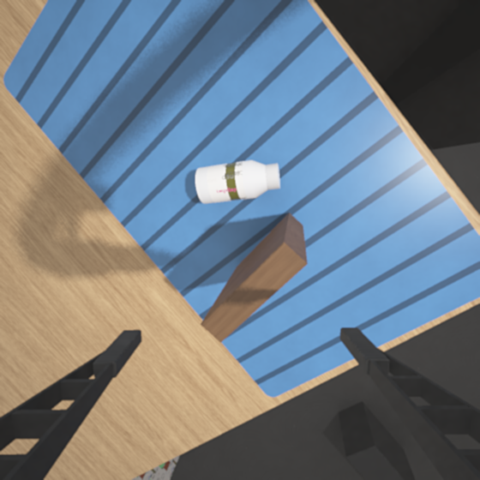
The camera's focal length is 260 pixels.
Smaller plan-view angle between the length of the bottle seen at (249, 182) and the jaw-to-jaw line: 7°
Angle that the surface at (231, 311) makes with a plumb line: 90°
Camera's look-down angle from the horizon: 71°
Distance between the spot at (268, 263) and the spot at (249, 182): 12.8 centimetres
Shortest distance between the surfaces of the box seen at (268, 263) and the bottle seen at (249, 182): 3.5 centimetres
